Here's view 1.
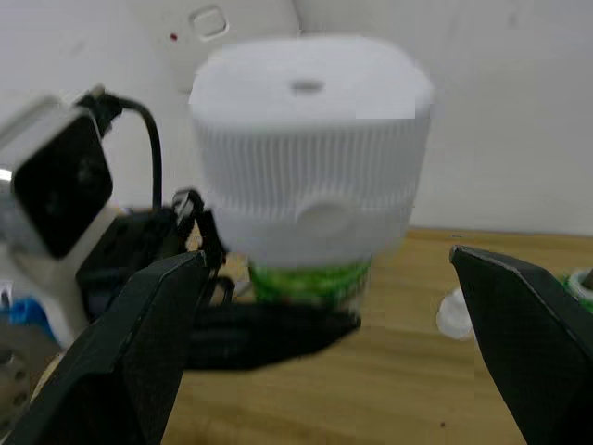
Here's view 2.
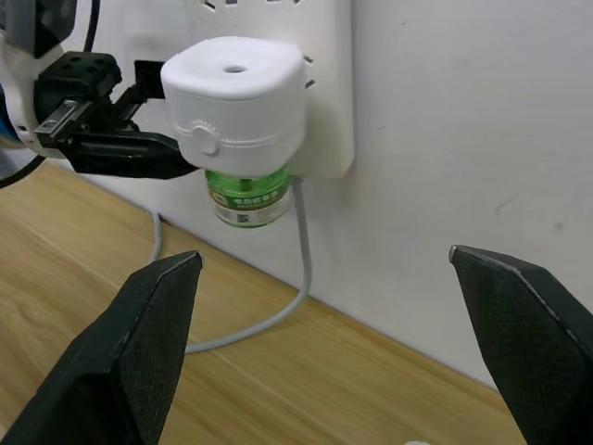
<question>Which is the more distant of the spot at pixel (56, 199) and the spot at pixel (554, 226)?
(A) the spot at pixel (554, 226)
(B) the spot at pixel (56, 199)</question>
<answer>(B)</answer>
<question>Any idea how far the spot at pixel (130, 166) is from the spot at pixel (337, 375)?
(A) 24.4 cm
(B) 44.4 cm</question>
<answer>(A)</answer>
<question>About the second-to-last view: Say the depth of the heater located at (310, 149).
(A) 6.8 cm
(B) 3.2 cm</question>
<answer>(A)</answer>
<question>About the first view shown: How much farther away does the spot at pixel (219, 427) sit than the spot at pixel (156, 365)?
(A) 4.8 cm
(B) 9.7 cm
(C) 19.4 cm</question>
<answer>(C)</answer>
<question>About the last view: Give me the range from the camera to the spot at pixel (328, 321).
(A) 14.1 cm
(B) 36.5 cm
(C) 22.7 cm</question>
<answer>(B)</answer>
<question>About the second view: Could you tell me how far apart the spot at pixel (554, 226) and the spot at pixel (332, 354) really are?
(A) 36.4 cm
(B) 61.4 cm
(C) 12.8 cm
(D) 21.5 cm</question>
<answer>(D)</answer>
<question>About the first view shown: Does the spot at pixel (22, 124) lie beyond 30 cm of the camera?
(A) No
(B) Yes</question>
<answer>(A)</answer>
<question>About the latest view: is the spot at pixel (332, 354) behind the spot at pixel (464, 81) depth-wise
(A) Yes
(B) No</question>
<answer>(A)</answer>
